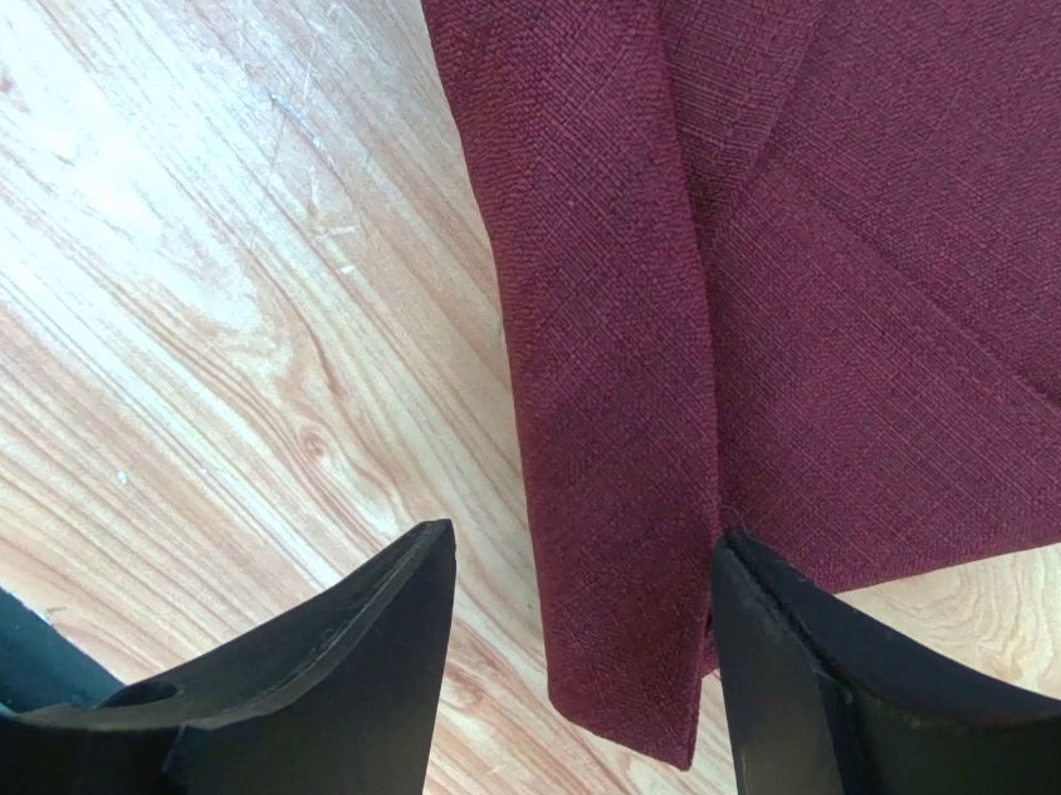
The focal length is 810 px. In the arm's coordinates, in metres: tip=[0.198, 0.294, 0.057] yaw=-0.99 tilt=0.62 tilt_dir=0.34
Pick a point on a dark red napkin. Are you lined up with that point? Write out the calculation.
Dark red napkin: at (919, 240)
Spot straight below the gripper: (571, 525)
Error right in the picture: about 0.085 m
Error up in the picture: about 0.052 m
Picture right, in the arm's axes = (cos(yaw), sin(yaw)) = (cos(-0.99), sin(-0.99)) = (0.549, -0.836)
Picture up, in the arm's axes = (-sin(yaw), cos(yaw)) = (0.836, 0.549)
Move = error right * picture right + error up * picture up = 0.085 * (0.549, -0.836) + 0.052 * (0.836, 0.549) = (0.090, -0.043) m
New position = tip + move = (0.198, 0.294) + (0.090, -0.043) = (0.288, 0.251) m
Distance to move = sqrt(0.090^2 + (-0.043)^2) = 0.100 m
Lined up (within 0.02 m)? 0.100 >= 0.02, so no
